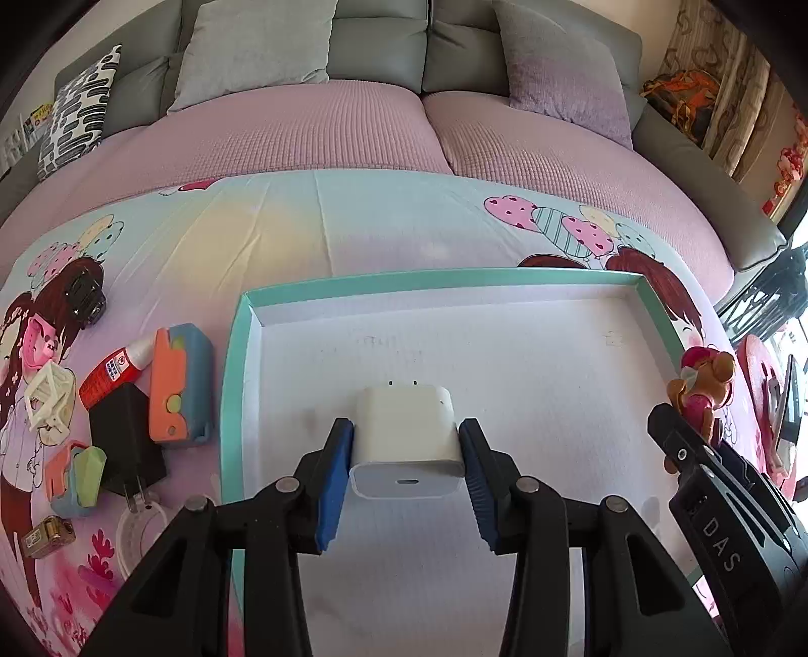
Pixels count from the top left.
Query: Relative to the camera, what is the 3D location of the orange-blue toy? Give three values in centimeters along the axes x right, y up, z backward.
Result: [-11.7, -1.9, -13.1]
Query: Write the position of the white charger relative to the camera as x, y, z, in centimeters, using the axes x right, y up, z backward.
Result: [0.1, -3.1, -10.2]
